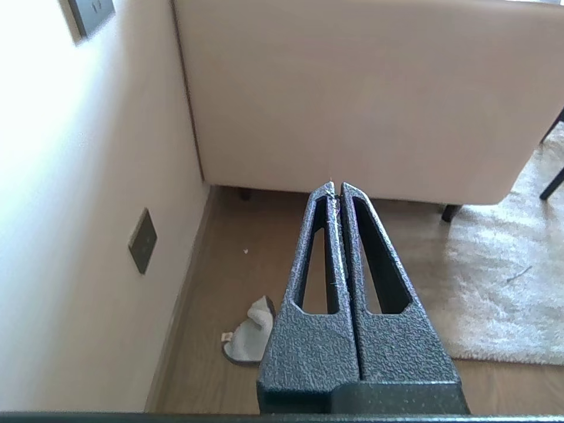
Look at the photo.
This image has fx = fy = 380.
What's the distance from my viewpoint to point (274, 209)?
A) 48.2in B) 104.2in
A
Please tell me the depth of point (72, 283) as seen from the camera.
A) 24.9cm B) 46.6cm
B
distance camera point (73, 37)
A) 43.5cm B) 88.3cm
A
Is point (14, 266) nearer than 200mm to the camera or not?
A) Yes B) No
B
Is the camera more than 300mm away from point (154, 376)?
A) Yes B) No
A
